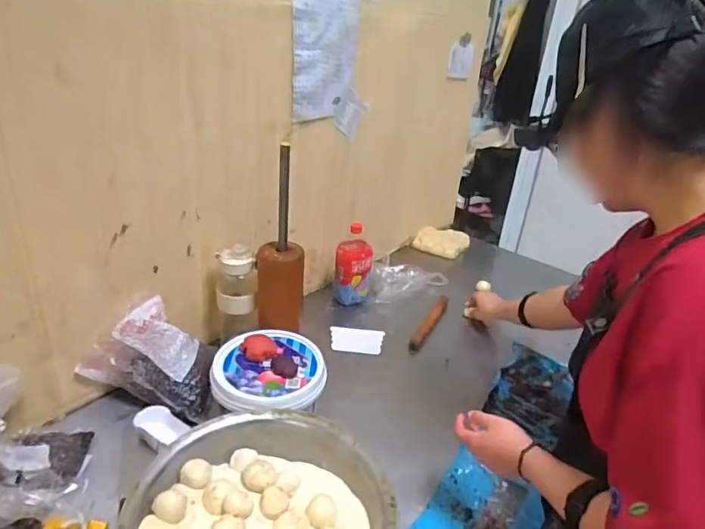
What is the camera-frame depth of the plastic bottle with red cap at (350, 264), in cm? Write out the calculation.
Opposite edges: (356, 222), (351, 305)
Real size parallel to the image plane ≈ 22.0 cm
Size in the image = √((356 − 351)² + (305 − 222)²) = 83 px
Focal length ≈ 510 px
Distance = focal length × real size ÷ size in the image = 510 × 22.0 ÷ 83 = 135.2 cm
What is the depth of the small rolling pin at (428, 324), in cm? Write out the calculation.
Opposite edges: (447, 296), (409, 351)
Real size parallel to the image plane ≈ 17.1 cm
Size in the image = √((447 − 409)² + (351 − 296)²) = 67 px
Distance = focal length × real size ÷ size in the image = 510 × 17.1 ÷ 67 = 130.2 cm
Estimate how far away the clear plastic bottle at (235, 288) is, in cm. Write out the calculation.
Opposite edges: (235, 244), (236, 336)
Real size parallel to the image plane ≈ 19.6 cm
Size in the image = √((236 − 235)² + (336 − 244)²) = 92 px
Distance = focal length × real size ÷ size in the image = 510 × 19.6 ÷ 92 = 108.7 cm
